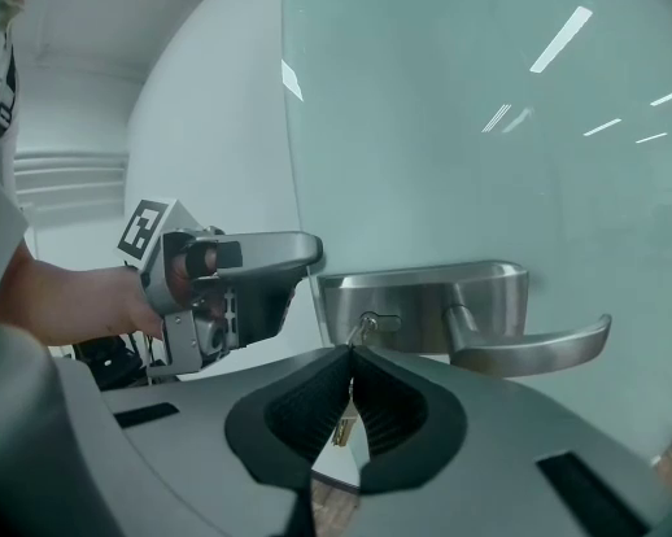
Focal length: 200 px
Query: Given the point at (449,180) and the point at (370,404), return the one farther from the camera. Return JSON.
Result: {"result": "point at (449,180)"}
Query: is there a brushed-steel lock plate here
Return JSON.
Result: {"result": true}
